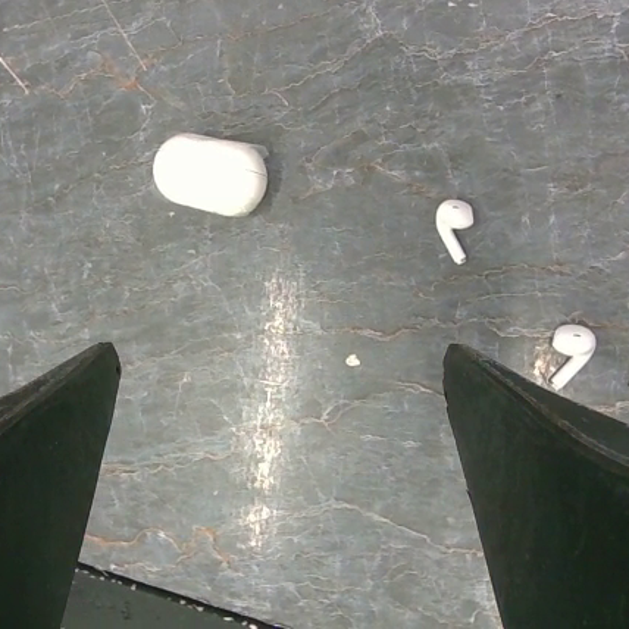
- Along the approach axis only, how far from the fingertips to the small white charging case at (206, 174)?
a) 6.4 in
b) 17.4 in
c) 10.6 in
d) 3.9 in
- a
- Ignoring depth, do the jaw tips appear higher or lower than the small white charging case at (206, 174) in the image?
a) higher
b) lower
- b
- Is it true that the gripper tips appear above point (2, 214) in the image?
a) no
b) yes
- a
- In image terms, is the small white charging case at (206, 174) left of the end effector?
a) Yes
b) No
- a
